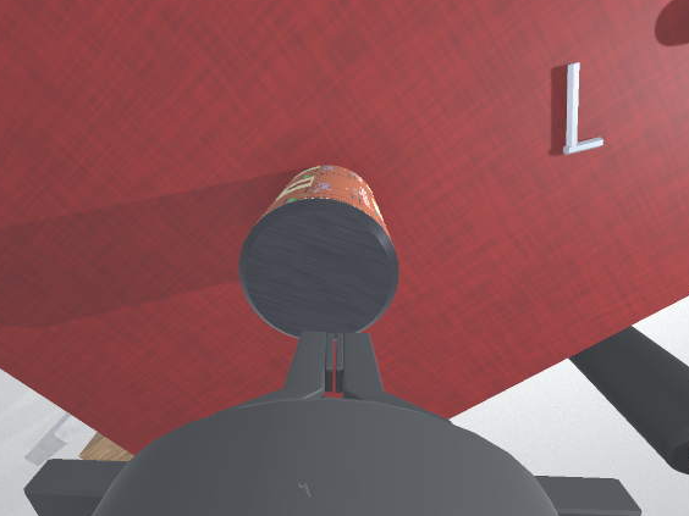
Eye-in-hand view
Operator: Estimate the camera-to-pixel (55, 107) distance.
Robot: 8.2 in
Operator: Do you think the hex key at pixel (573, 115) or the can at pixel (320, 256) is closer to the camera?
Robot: the can
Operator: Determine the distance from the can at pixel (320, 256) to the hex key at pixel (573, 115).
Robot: 7.9 in
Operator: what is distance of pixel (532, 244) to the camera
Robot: 10.0 in
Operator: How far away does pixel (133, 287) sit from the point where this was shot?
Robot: 10.5 in
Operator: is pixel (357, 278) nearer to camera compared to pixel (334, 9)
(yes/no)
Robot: yes
